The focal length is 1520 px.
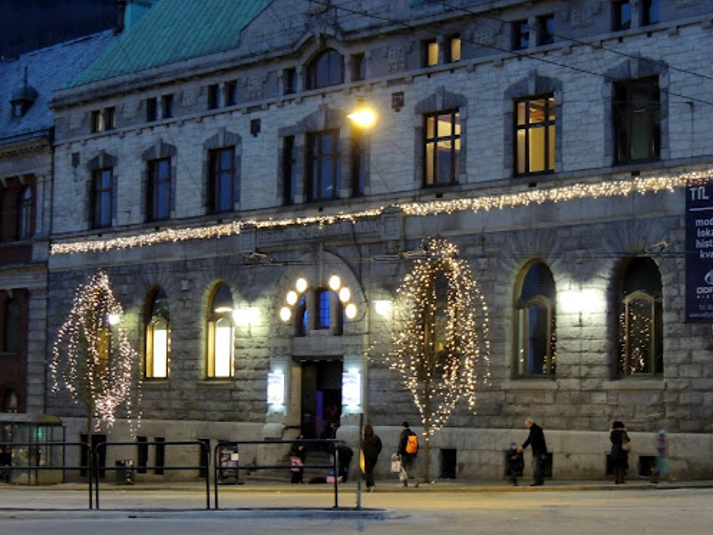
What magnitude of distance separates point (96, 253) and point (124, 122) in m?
4.85

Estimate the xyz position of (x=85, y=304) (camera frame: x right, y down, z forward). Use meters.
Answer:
(-9.90, 1.36, 55.70)

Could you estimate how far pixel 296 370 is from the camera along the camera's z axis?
4752 centimetres

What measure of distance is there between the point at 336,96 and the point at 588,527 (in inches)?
1012

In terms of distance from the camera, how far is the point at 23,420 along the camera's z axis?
49.2 meters

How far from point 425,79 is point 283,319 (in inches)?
353

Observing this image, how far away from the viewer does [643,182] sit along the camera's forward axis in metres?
38.5

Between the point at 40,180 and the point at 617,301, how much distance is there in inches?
1081

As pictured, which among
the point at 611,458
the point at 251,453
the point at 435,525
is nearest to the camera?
the point at 435,525

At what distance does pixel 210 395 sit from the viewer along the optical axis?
164 ft

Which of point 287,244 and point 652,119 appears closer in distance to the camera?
point 652,119

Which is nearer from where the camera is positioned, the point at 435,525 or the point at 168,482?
the point at 435,525

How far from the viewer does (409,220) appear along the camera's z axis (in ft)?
145

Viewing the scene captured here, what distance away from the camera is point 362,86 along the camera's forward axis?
46068 millimetres

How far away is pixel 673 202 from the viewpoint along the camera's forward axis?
37.9 metres

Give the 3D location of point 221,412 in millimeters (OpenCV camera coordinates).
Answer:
(-4392, 4720, 49551)

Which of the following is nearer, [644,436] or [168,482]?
[644,436]

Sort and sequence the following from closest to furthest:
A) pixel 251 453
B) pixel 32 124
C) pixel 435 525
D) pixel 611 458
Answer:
1. pixel 435 525
2. pixel 611 458
3. pixel 251 453
4. pixel 32 124

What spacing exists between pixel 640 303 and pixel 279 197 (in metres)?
13.9

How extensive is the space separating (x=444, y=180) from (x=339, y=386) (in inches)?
310

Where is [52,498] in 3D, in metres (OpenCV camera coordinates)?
(-6.64, 5.04, 33.28)

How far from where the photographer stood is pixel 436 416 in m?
42.9

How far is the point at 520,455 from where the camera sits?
38.1 metres
